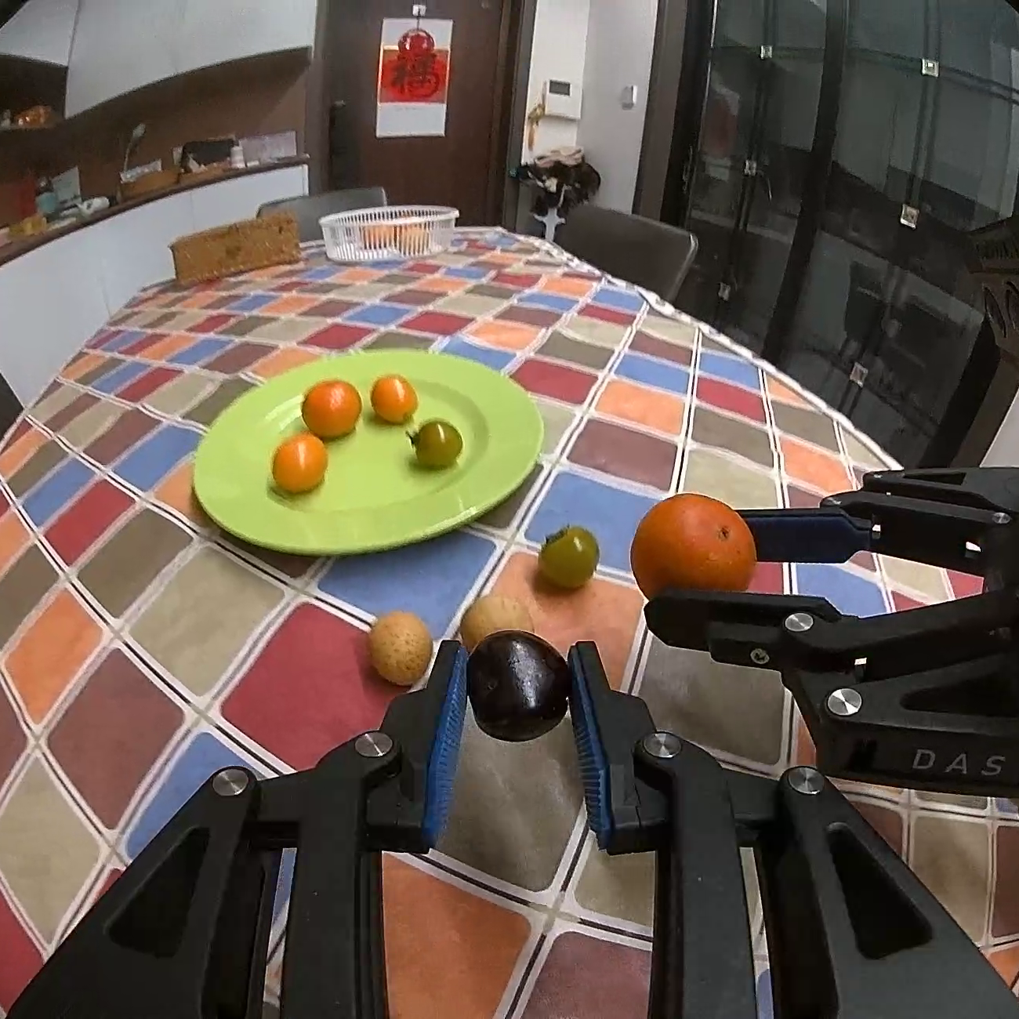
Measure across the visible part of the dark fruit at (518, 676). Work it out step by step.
True span ≈ 2.8 cm
Edge pixels: (518, 630), (518, 741)
Span in pixels = 741 - 630 = 111 px
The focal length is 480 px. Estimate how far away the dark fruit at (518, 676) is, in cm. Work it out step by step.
Distance from the camera = focal length · true span / span in pixels = 480 · 2.8 / 111 = 12.1 cm
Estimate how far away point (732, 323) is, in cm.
153.2
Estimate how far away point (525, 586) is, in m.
0.22
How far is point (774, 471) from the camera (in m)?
0.32
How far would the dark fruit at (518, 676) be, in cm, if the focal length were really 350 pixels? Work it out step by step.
Distance from the camera = focal length · true span / span in pixels = 350 · 2.8 / 111 = 8.8 cm
